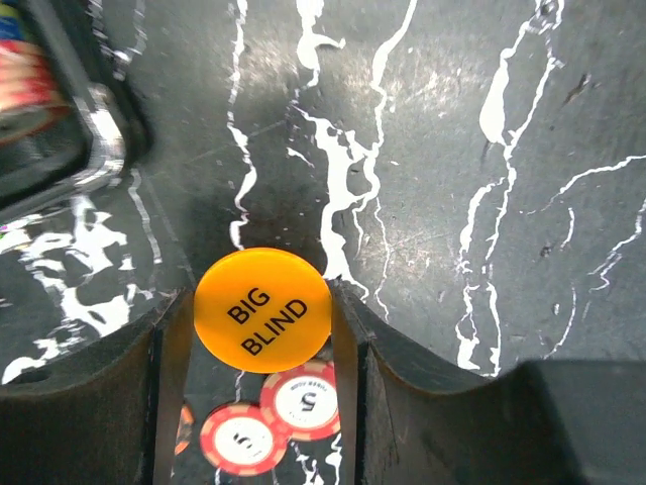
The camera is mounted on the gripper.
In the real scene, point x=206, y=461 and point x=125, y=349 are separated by 0.144 m, point to point.
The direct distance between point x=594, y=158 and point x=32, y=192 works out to 0.195 m.
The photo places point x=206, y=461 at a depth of 0.204 m.
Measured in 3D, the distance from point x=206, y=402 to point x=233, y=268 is 0.086 m.
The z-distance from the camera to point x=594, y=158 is 0.169 m.
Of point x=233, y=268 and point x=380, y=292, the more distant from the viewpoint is point x=380, y=292.
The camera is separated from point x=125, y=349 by 0.086 m.
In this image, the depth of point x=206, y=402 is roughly 0.194 m.
